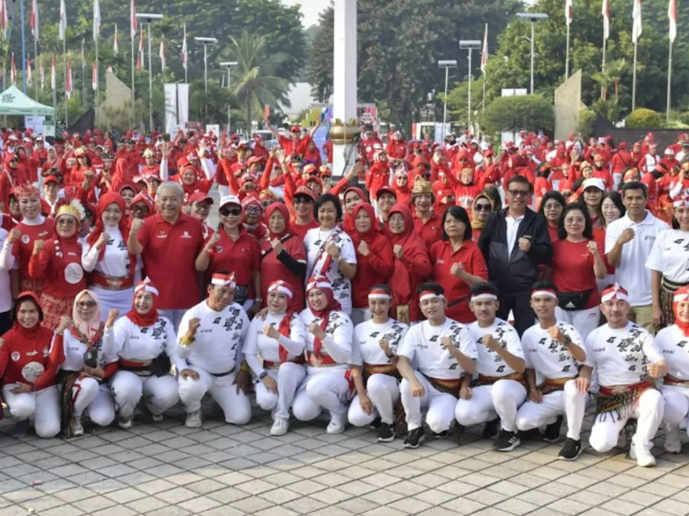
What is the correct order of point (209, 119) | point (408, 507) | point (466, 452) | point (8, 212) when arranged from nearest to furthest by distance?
1. point (408, 507)
2. point (466, 452)
3. point (8, 212)
4. point (209, 119)

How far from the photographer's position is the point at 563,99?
42.5 m

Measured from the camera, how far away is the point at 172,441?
276 inches

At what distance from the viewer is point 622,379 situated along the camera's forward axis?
6.63 metres

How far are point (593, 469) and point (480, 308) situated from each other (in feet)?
4.20

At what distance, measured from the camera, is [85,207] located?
29.1ft

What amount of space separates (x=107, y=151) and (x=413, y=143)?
8.96 meters

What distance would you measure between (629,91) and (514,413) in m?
46.3

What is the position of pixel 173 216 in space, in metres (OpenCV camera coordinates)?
(-1.32, -0.32, 7.72)

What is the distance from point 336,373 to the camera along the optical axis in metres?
7.22

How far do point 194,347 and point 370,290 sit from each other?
4.49 feet

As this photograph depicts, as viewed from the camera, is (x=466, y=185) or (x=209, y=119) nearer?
(x=466, y=185)

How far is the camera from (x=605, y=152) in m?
19.9

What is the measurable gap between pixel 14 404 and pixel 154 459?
1.12m

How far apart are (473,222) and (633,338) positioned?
2217 mm

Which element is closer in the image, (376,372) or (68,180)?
(376,372)

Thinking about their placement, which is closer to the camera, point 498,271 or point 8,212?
point 498,271

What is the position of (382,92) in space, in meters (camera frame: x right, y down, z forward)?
(2.69, -11.74, 70.61)

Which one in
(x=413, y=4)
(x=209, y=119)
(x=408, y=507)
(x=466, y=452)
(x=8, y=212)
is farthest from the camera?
(x=413, y=4)

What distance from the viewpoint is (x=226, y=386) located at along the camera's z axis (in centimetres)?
743

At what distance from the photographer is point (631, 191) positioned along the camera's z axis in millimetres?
7640

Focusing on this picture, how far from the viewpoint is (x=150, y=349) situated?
726 cm

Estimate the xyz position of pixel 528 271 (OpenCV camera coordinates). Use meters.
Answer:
(1.37, 0.10, 7.45)
